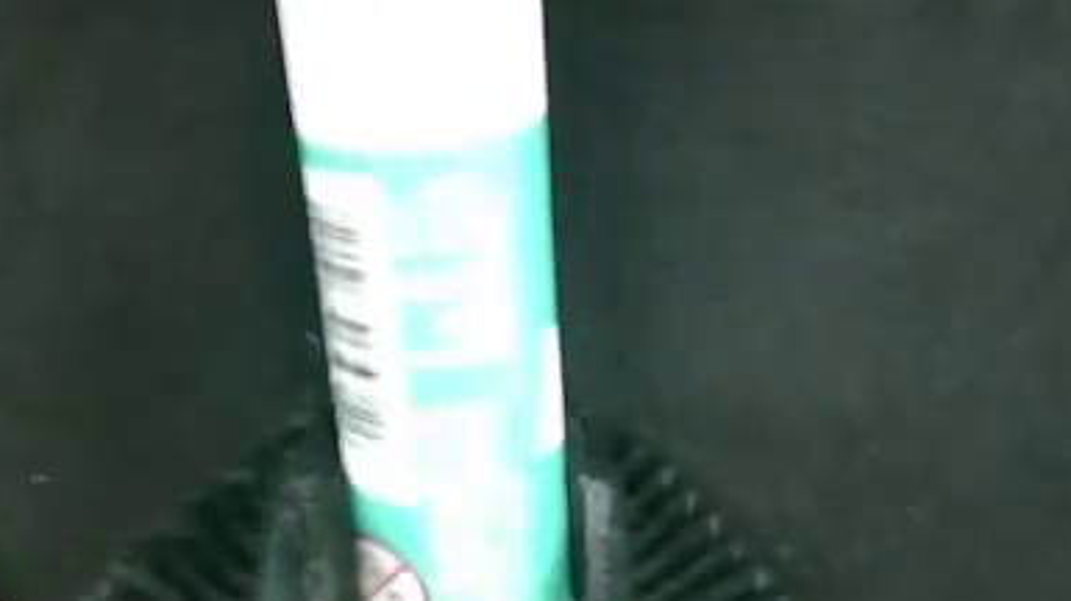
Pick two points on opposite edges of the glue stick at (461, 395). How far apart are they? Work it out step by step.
Real span: about 2.1 cm
Edges: (336, 404), (560, 389)
Span in pixels = sqrt((560 - 336)^2 + (404 - 389)^2) = 225 px
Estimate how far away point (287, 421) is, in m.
0.141
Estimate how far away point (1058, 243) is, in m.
0.134
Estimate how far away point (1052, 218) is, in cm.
13.3
